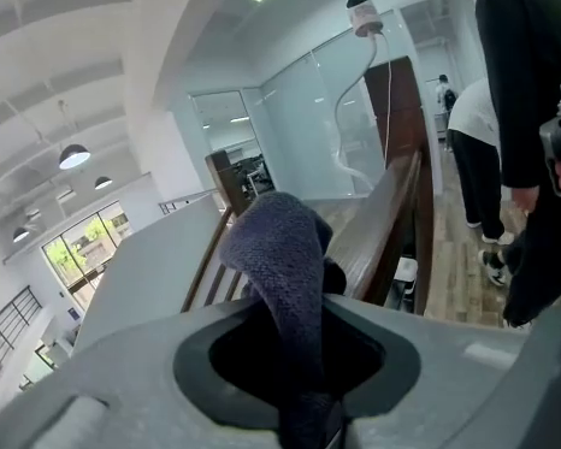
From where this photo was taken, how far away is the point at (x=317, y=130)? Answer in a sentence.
I'd estimate 2.50 metres.

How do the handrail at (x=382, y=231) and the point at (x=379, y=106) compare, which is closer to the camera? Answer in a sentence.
The handrail at (x=382, y=231) is the nearer one.

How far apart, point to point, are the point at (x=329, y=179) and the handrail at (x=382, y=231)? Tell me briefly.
About 2.88 metres, straight-line.

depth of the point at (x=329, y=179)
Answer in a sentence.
I'd estimate 2.85 metres.

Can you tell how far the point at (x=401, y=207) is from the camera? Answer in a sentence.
That's 0.19 metres.

